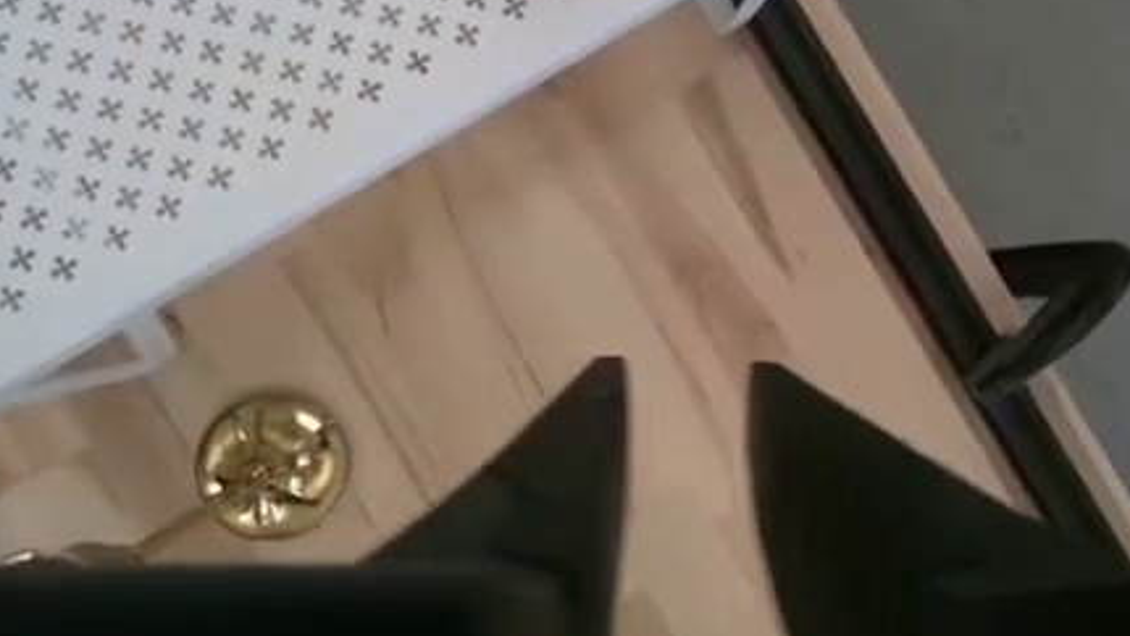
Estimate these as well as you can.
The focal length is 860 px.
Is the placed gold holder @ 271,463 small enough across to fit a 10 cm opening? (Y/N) Y
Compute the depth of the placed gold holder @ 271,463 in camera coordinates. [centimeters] 37.9
